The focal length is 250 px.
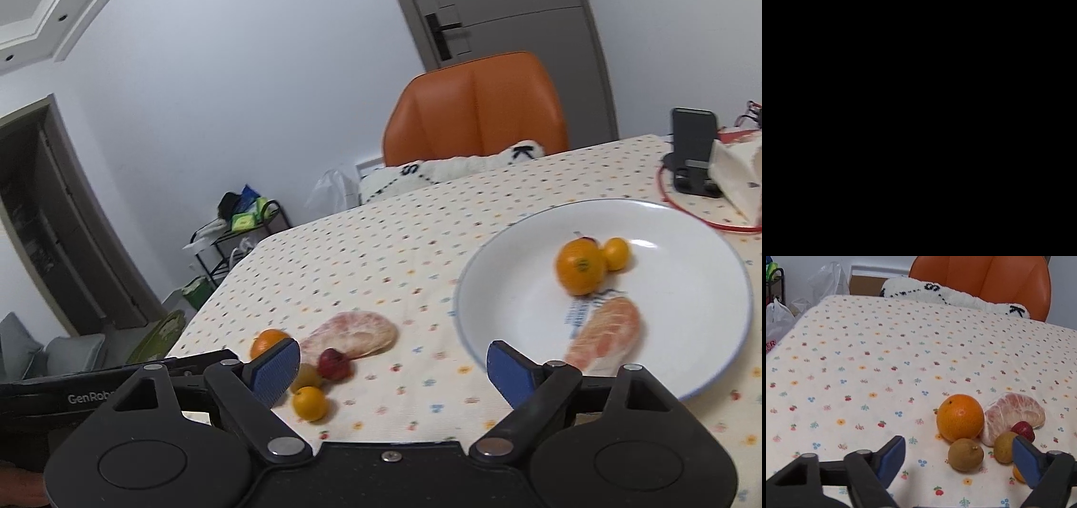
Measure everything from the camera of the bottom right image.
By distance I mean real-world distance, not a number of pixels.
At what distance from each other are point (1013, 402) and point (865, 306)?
12.53 inches

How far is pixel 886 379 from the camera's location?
0.909 ft

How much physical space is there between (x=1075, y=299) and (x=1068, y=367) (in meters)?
1.251

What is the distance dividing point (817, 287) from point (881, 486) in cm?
156.0

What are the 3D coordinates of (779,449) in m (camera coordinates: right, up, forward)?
(-0.121, -0.055, 0.182)

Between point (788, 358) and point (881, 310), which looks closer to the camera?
point (788, 358)

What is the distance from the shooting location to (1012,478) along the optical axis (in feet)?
0.633

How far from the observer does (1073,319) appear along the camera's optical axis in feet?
4.259

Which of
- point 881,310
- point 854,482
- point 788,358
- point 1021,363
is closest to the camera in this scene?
point 854,482

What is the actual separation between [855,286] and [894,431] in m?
1.554

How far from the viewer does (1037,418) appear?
242 mm

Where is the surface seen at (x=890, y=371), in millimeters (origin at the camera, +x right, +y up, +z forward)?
(-36, 12, 291)

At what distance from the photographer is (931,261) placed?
77.8 centimetres

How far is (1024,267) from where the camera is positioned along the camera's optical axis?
0.720 metres

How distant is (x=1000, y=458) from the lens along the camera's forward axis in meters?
0.199

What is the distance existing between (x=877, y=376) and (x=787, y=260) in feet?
5.630

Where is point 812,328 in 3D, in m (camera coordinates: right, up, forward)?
(-0.166, 0.078, 0.345)

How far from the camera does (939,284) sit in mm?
814

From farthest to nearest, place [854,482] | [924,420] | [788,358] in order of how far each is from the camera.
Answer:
[788,358] → [924,420] → [854,482]

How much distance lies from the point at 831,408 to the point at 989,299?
731 mm

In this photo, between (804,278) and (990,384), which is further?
(804,278)

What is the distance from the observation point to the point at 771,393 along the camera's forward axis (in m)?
0.229

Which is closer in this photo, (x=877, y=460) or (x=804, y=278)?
(x=877, y=460)
